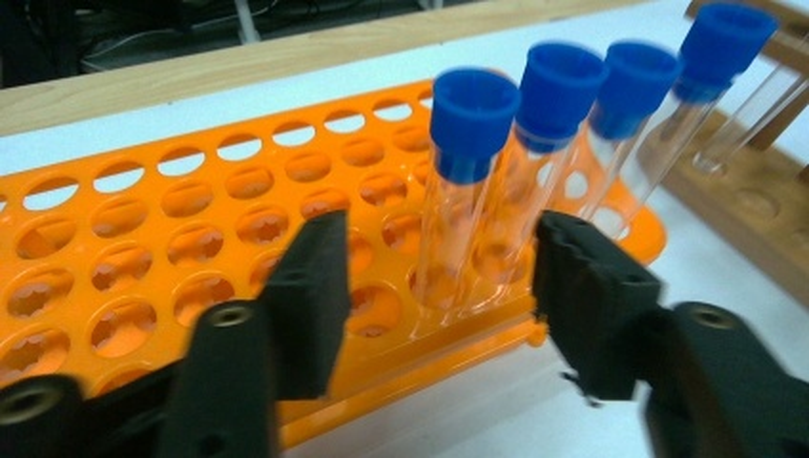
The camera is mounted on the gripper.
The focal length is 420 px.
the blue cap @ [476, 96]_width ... 15 mm
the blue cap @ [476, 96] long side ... 22 mm
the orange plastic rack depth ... 141 mm
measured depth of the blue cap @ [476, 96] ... 78 mm
